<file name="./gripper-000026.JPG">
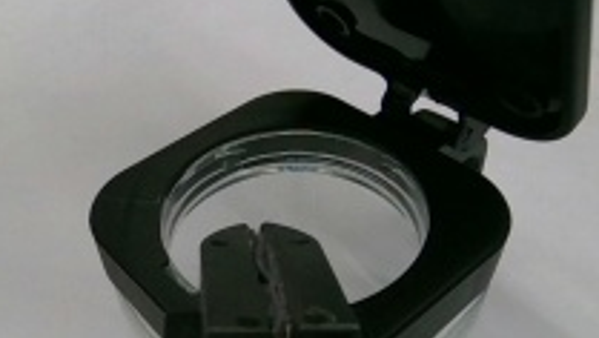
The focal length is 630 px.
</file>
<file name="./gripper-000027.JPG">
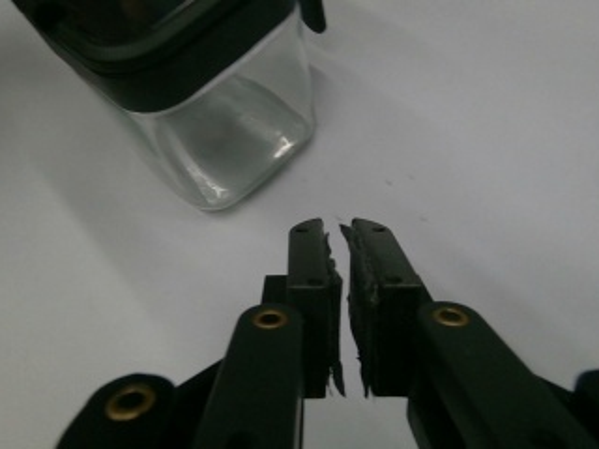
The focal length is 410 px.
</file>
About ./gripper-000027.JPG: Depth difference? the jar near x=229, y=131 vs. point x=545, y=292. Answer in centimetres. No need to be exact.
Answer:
About 5 cm.
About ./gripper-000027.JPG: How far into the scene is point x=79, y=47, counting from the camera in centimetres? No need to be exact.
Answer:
About 11 cm.
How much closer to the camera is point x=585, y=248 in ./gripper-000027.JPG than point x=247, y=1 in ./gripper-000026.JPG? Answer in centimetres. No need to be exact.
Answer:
23 cm.
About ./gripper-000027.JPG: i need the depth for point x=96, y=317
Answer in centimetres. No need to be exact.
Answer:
About 16 cm.
